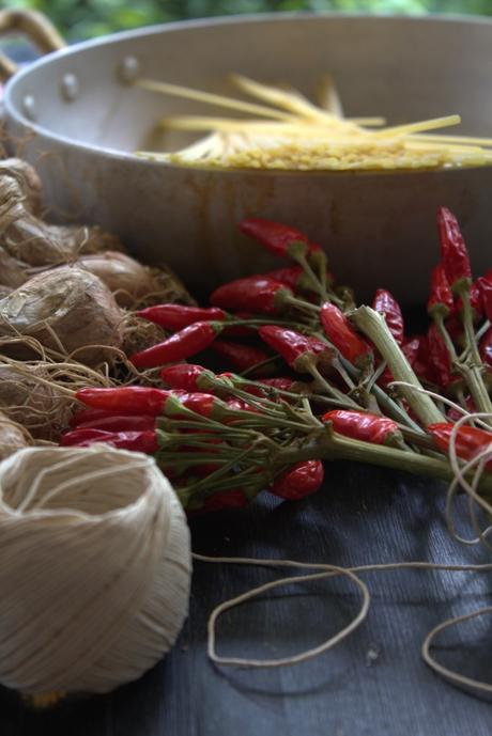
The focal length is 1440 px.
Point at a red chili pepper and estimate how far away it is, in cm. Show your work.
Position in the image: (113, 439)
Edge pixels: (62, 436), (157, 442)
Size in pixels = √((157 − 62)² + (442 − 436)²) = 95 px
Physical size ≈ 2.9 cm
Depth = focal length × physical size / size in pixels = 1440 × 2.9 / 95 = 44.0 cm
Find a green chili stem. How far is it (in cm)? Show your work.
Position in the image: (396, 363)
Edge pixels: (359, 307), (434, 422)
Size in pixels = √((434 − 359)² + (422 − 307)²) = 137 px
Physical size ≈ 4.5 cm
Depth = focal length × physical size / size in pixels = 1440 × 4.5 / 137 = 47.3 cm
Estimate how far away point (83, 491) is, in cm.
39.9
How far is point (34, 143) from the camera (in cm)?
57.5
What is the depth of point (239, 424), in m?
0.436
